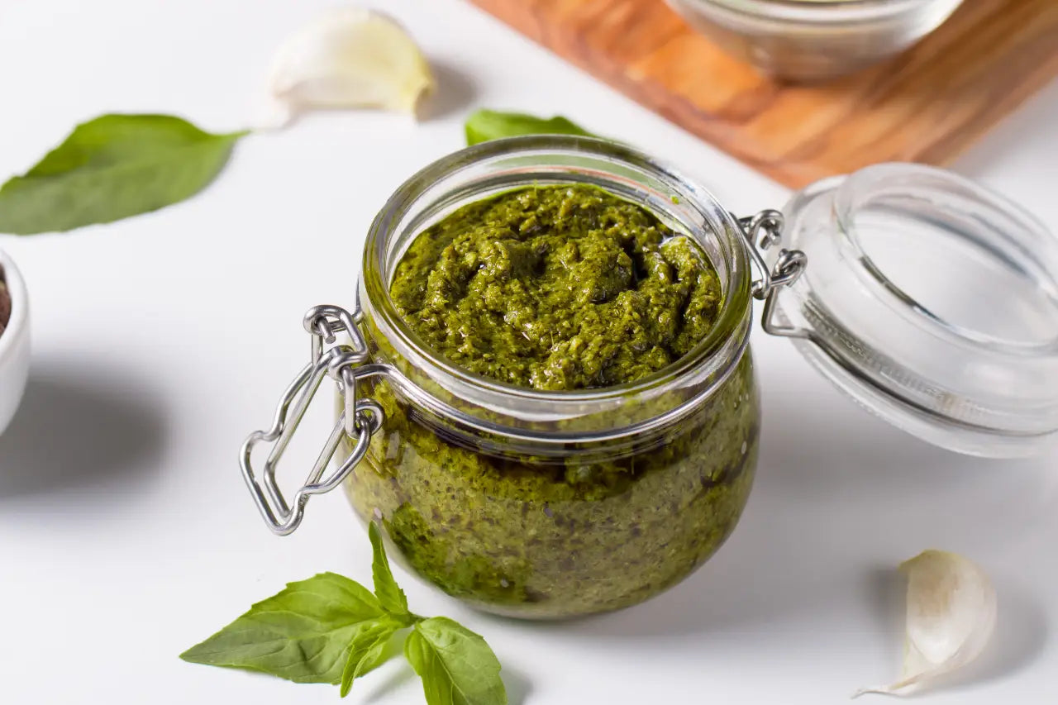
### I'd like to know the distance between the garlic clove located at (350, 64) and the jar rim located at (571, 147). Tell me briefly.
My estimate is 147 mm.

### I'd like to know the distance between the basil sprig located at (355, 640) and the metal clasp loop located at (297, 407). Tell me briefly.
My estimate is 55 mm.

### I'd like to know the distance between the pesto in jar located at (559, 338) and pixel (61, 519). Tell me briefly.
My estimate is 134 mm.

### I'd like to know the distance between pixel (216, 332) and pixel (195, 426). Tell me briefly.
My estimate is 34 mm.

